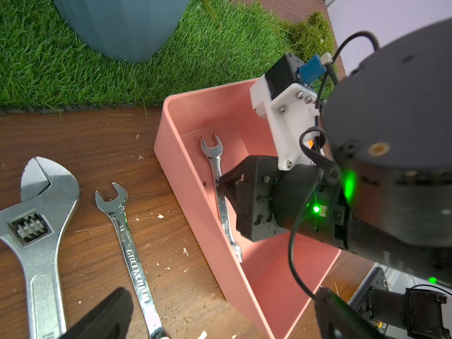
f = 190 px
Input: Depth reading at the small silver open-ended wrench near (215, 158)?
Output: The camera is 26.8 cm from the small silver open-ended wrench near (215, 158).
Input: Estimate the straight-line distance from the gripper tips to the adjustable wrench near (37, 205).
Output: About 17.0 cm.
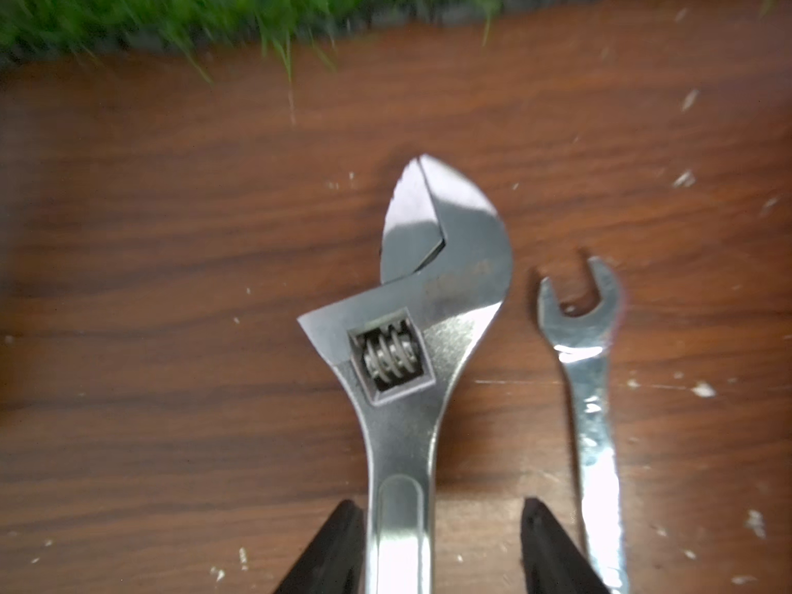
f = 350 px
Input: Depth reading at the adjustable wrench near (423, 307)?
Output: The camera is 10.6 cm from the adjustable wrench near (423, 307).
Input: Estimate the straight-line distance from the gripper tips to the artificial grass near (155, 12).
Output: About 15.7 cm.
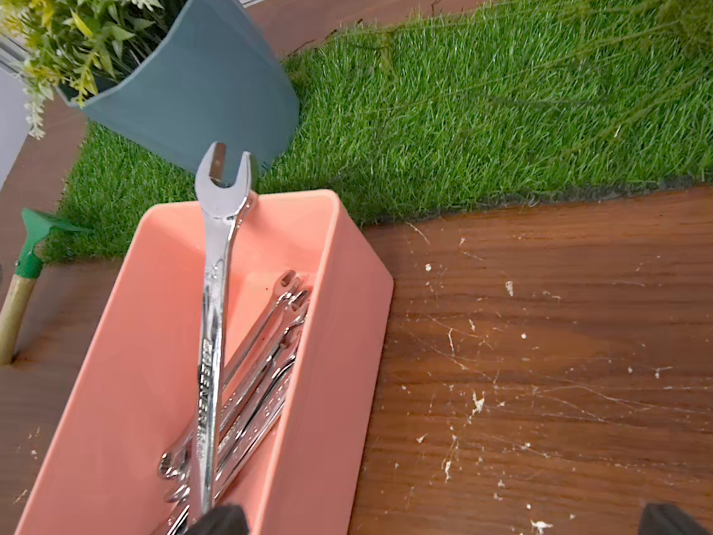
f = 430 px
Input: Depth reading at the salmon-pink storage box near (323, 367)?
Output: The camera is 21.7 cm from the salmon-pink storage box near (323, 367).
